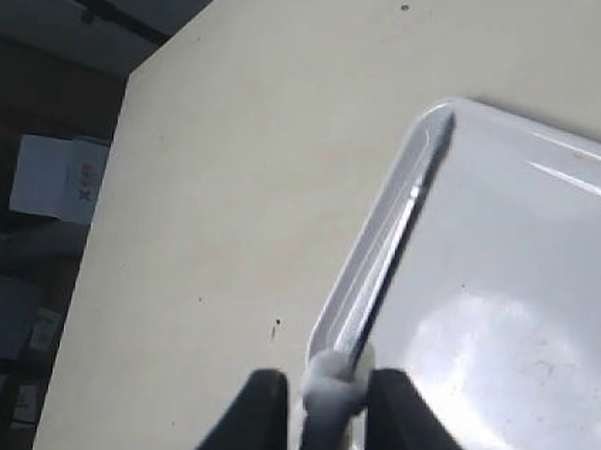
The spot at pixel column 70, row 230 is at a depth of 180 centimeters.
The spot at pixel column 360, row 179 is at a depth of 46 centimeters.
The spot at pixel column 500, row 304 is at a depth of 33 centimeters.
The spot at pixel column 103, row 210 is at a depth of 98 centimeters.
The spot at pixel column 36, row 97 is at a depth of 195 centimeters.
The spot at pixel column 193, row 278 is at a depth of 65 centimeters.
